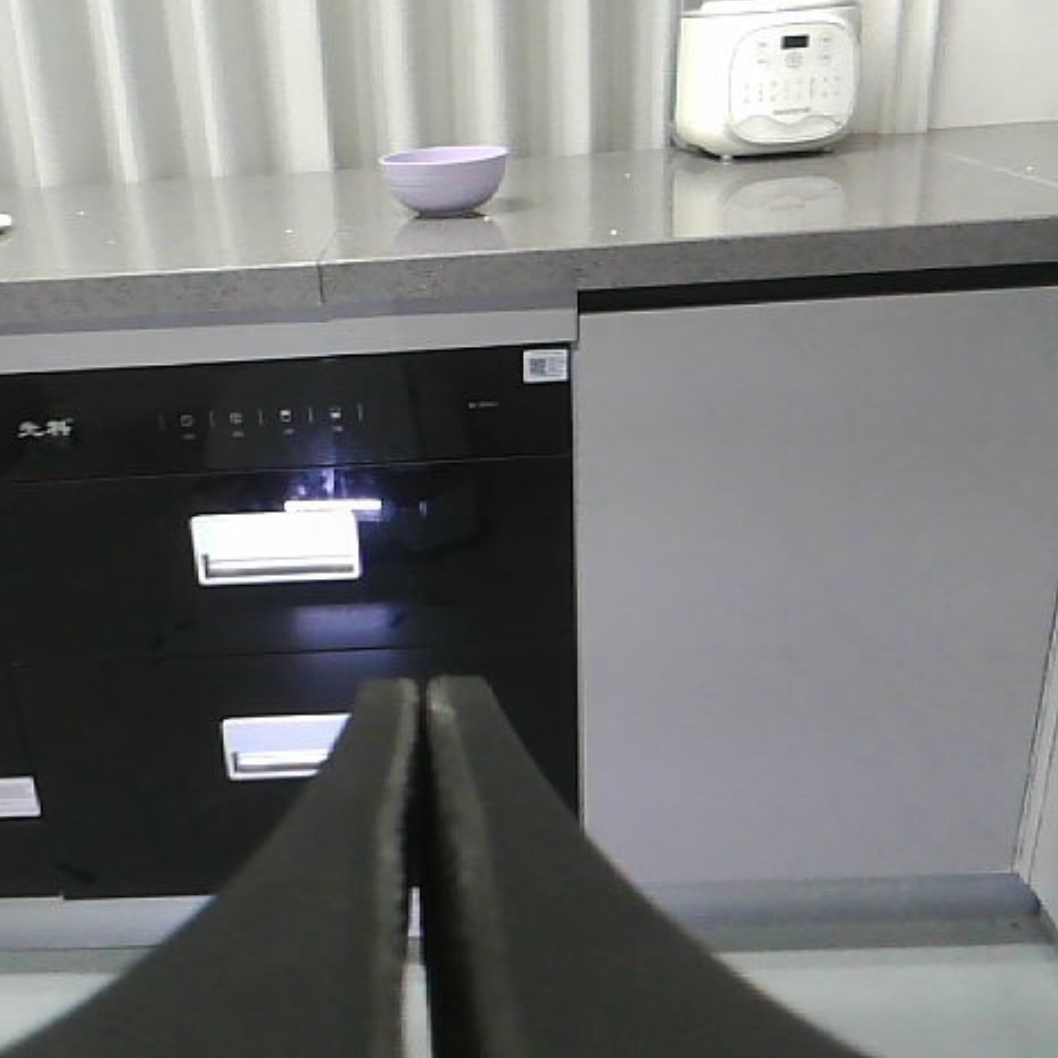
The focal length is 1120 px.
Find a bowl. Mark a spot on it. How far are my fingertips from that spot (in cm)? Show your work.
Where the fingertips would meet: at (425, 759), depth ≈ 12.0 cm
Bowl: at (450, 179), depth ≈ 109.8 cm
Ahead = object depth - fingertip depth = 109.8 - 12.0 = 97.8 cm
Right of the fingertips ≈ 2.5 cm
Down from the fingertips ≈ -32.6 cm
Distance = sqrt(ahead^2 + right^2 + down^2) = sqrt(97.8^2 + 2.5^2 + (-32.6)^2) = 103.1 cm
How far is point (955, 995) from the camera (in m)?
1.205
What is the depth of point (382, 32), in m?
1.494
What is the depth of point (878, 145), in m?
1.385
